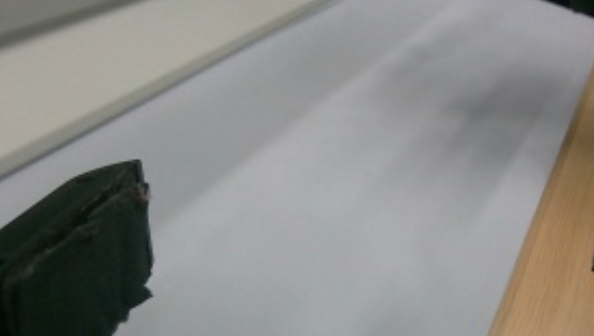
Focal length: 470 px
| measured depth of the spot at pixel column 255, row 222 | 23.4cm |
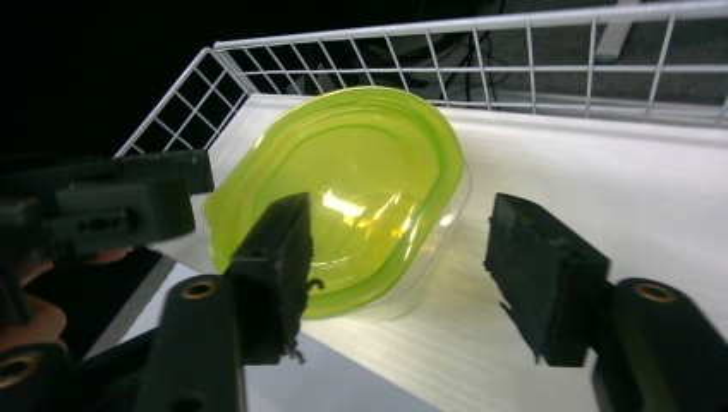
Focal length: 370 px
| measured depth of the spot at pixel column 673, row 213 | 15.3cm |
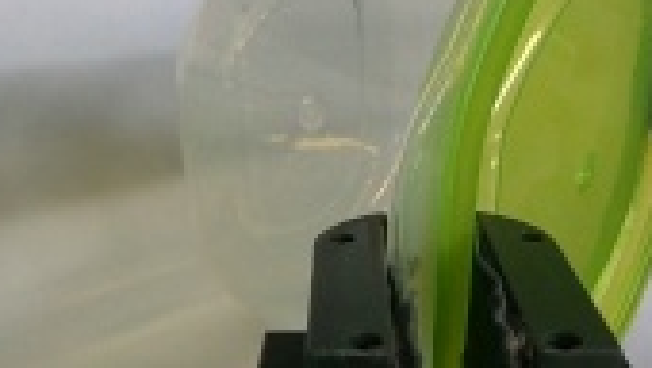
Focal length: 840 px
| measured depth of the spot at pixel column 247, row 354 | 22.0cm |
